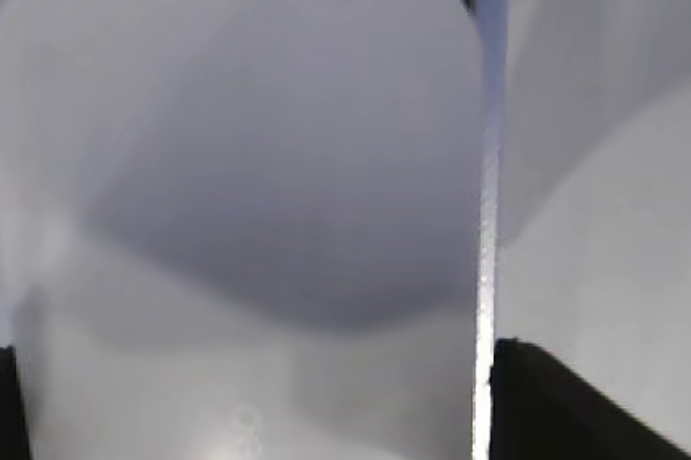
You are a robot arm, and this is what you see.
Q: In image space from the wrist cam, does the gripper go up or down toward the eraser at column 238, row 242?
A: up
